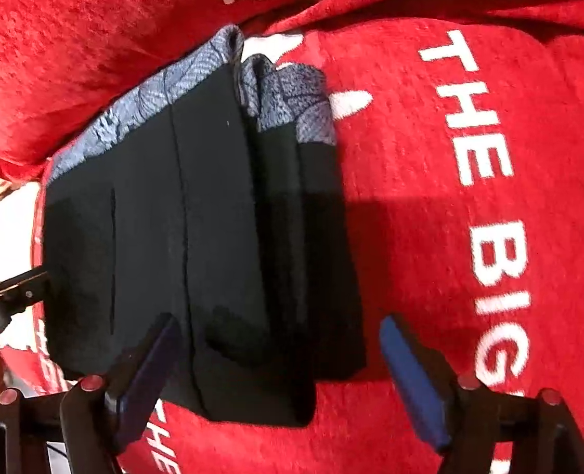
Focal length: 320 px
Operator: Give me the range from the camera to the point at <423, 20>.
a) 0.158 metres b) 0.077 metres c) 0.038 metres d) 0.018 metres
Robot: a
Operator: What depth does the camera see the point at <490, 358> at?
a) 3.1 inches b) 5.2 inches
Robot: b
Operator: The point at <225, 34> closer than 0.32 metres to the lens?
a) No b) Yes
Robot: b
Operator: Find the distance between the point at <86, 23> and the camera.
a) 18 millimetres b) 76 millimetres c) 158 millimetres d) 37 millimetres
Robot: c
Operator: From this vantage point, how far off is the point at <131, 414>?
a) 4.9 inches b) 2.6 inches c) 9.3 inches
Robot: b
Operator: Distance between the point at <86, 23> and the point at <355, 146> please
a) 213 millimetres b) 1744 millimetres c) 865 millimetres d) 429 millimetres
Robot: a
